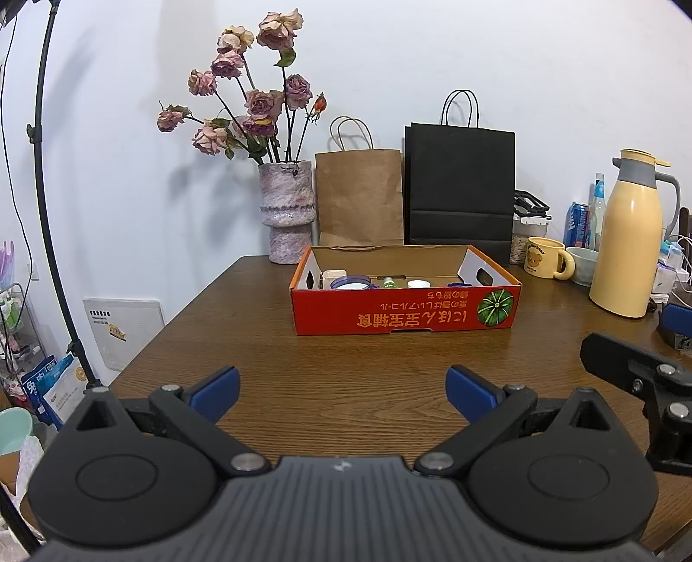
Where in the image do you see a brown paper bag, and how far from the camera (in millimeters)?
(359, 199), 736 millimeters

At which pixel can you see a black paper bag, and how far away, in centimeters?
(459, 191), 66.8 centimeters

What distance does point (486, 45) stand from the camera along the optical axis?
0.611 meters

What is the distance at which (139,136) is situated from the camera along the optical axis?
0.754 m

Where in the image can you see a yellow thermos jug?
(626,242)

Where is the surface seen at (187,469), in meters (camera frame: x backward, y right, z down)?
(-0.052, -0.031, 0.036)

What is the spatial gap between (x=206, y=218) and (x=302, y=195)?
33.1cm

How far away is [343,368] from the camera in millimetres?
373

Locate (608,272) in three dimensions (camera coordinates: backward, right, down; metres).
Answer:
(-0.457, 0.499, -0.032)

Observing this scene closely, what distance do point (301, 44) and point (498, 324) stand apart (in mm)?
790

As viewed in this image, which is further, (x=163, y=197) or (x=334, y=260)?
(x=163, y=197)

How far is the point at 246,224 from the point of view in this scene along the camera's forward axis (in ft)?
2.771

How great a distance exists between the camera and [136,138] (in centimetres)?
75.6

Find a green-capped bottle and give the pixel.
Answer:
[390, 282]

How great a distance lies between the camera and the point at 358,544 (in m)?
0.038

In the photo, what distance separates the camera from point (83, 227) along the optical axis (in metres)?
0.869

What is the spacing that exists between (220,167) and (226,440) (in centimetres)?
86.5

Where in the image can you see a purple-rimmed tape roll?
[350,282]

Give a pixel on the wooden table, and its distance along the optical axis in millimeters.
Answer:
(346,363), 383 millimeters

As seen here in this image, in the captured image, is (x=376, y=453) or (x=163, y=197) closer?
(x=376, y=453)

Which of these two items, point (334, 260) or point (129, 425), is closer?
point (129, 425)

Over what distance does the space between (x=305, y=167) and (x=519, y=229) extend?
53.0 cm

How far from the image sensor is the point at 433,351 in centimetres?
39.9
